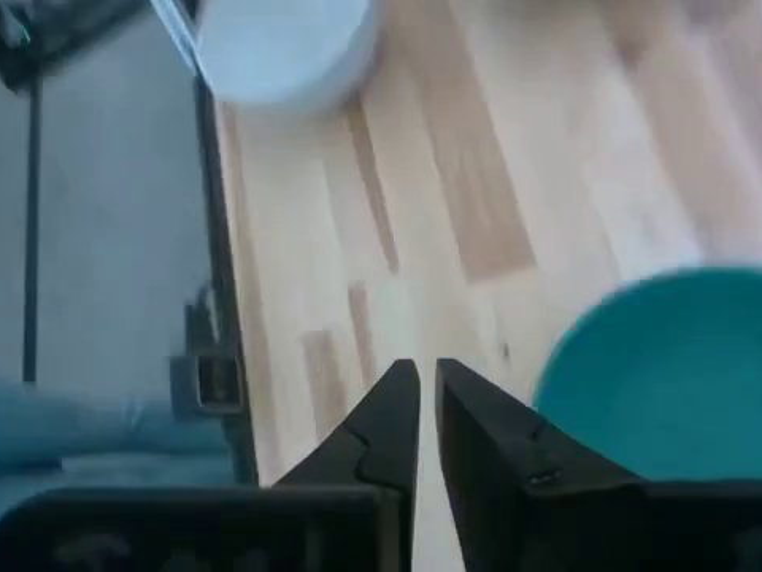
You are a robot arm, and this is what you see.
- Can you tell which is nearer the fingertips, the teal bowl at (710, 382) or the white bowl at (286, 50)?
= teal bowl
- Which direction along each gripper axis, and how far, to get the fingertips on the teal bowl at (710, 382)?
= 15.7 cm right, then 7.8 cm down, then 12.8 cm forward
